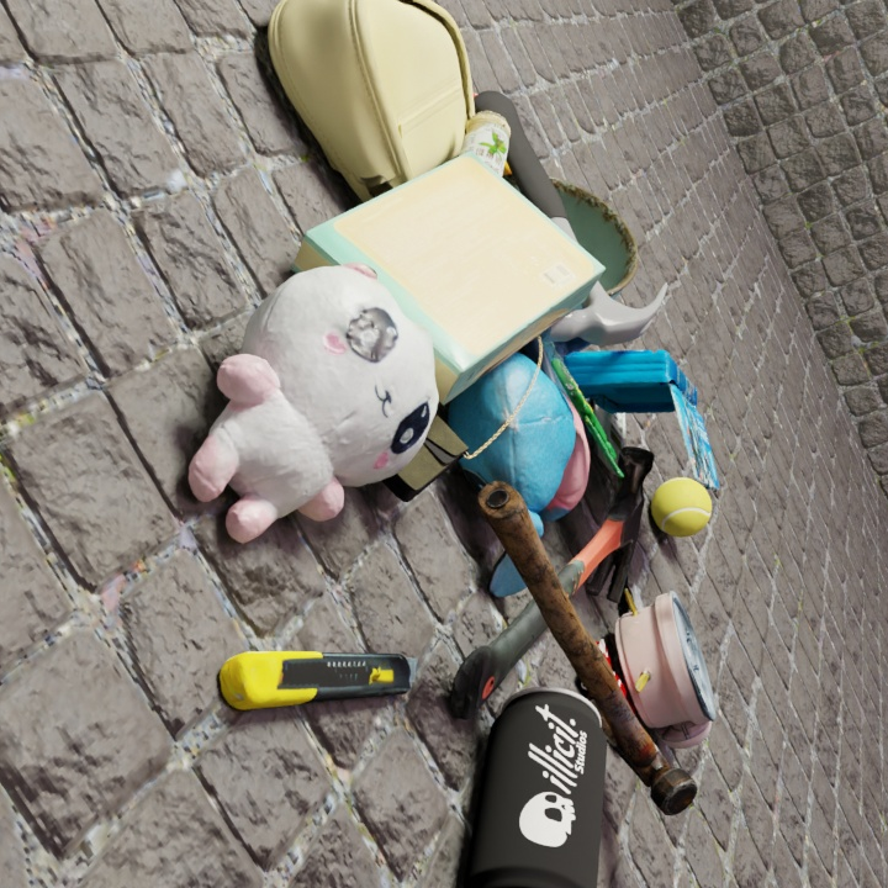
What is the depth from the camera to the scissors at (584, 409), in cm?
90.1
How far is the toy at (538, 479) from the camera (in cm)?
89.8
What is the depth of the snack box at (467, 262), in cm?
80.6
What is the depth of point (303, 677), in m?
0.629
